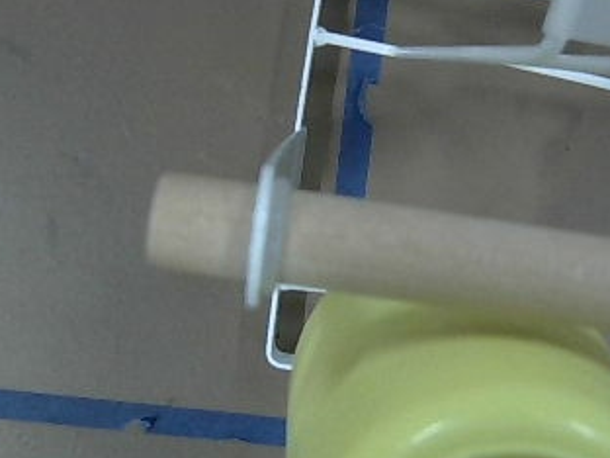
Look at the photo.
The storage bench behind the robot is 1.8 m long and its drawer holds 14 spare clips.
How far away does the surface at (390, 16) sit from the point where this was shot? 11.2 in
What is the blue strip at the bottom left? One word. Tape
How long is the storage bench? The storage bench is 1.8 m long.
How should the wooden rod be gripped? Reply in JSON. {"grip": "across its round sides", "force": "moderate", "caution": "it may roll or twist"}
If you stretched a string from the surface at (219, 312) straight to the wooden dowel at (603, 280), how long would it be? 7.6 in
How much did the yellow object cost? I can't tell its price from the photo.
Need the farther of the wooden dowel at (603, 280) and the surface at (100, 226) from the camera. The surface at (100, 226)
